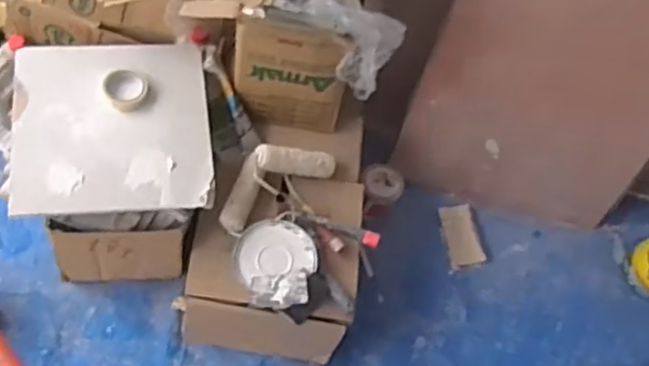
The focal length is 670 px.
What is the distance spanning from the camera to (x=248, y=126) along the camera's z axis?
4.993 ft

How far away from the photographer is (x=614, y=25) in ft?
5.193

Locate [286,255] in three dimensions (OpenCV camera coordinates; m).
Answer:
(-0.087, 0.154, 1.413)

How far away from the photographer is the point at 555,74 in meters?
1.658

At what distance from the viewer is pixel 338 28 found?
4.285 feet

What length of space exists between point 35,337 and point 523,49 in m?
1.293

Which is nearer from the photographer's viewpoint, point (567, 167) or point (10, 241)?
point (10, 241)

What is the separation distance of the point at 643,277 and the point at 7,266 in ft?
5.060

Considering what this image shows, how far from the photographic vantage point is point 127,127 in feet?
4.406

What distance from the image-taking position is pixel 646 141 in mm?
1718

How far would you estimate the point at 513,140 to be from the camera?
1.750m

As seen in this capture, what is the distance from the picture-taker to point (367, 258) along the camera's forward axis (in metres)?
1.695

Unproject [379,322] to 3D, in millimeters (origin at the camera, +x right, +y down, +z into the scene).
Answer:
(121, 339, 1640)

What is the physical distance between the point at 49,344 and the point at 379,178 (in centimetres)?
88.8

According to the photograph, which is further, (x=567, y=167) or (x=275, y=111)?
(x=567, y=167)

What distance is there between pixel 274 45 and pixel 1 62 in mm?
669

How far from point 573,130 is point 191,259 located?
3.105 ft

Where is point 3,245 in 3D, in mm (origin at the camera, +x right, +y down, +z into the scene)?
(-770, 147, 1492)

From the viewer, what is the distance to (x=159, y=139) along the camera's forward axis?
1.347 m

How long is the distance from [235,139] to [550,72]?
0.728 metres
